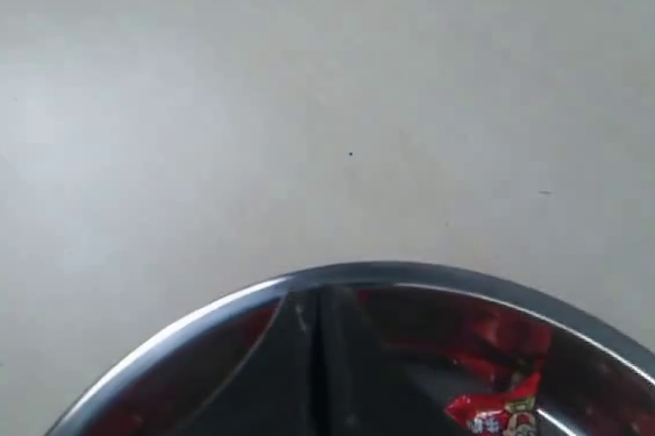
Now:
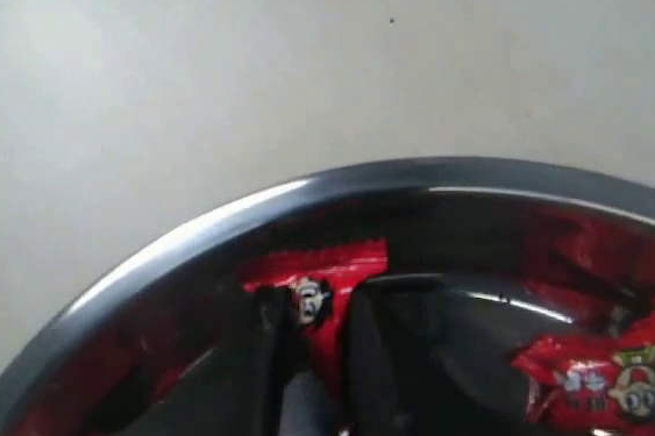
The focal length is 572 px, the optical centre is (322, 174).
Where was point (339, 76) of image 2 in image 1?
[310, 192]
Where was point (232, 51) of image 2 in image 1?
[228, 171]
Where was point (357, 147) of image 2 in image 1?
[324, 248]
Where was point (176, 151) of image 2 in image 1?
[181, 250]
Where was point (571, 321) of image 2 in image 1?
[483, 383]
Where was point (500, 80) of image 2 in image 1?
[432, 199]
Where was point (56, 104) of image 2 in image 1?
[85, 210]
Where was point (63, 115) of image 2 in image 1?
[90, 220]
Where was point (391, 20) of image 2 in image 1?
[351, 150]
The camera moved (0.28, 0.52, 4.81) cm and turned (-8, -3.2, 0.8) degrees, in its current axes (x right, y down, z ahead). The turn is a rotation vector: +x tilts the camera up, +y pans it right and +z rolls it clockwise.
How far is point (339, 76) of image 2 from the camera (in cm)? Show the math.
Same point in image 1: (310, 192)
Lens distortion: small
Without the rotation = (310, 192) rotated by (8, 3.2, -0.8) degrees = (342, 112)
Disparity in y = 112 − 76 = 36 px
Pixels from centre = 112 − 174 = -62 px
Depth = (focal length × move down − pixels from centre × move ahead) / disparity = (572 × 0.52 − (-62) × 4.81) / 36 = (297.44 − (-298.22)) / 36 = 595.66 / 36 = 16.5 cm
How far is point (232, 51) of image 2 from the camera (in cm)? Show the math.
Same point in image 1: (228, 171)
Lens distortion: small
Without the rotation = (228, 171) rotated by (8, 3.2, -0.8) degrees = (259, 92)
Disparity in y = 92 − 51 = 41 px
Pixels from centre = 92 − 174 = -82 px
Depth = (focal length × move down − pixels from centre × move ahead) / disparity = (572 × 0.52 − (-82) × 4.81) / 41 = (297.44 − (-394.42)) / 41 = 691.86 / 41 = 16.9 cm
